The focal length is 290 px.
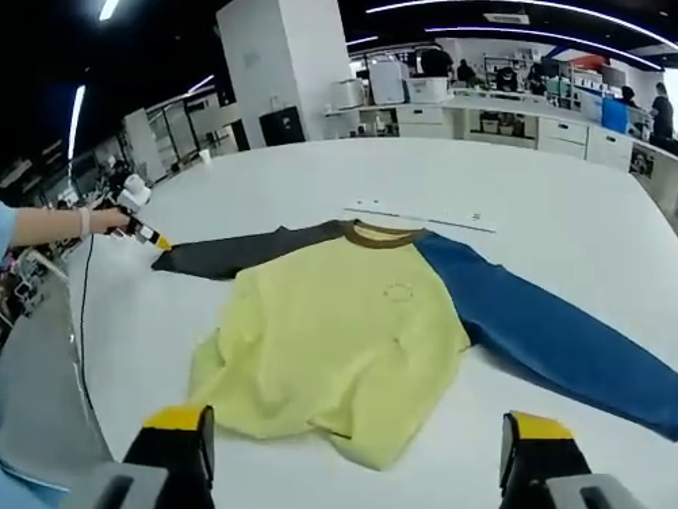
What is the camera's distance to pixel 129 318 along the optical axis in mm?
412

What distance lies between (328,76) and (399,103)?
1.046m

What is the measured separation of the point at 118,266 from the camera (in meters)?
0.631

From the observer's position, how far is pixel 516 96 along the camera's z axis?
3466 mm

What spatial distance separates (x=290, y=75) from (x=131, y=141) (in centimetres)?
449.4

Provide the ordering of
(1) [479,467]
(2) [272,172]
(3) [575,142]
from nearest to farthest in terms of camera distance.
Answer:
(1) [479,467] → (2) [272,172] → (3) [575,142]

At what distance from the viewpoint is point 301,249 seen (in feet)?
1.500

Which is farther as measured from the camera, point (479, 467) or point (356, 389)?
point (356, 389)

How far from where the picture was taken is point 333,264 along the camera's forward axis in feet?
1.330

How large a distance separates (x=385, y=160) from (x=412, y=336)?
2.100ft

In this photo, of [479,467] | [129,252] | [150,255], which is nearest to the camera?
[479,467]

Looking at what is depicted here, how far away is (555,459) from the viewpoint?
51 mm

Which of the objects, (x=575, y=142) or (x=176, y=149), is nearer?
(x=575, y=142)

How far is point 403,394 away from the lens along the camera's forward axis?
0.216m

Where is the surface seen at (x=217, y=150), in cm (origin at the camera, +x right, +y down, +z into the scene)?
(-254.9, -219.9, 532.2)

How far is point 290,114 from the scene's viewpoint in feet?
8.247

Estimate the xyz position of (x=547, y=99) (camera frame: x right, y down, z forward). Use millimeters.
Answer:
(3679, -2939, 3578)

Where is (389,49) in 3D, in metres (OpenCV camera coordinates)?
(1.015, -4.560, 5.039)

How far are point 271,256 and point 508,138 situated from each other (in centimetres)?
444.9

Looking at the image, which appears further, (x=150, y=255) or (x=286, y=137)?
(x=286, y=137)

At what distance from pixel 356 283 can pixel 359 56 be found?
20.544 ft

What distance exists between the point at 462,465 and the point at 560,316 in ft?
0.661

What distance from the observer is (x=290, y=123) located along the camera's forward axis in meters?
2.550
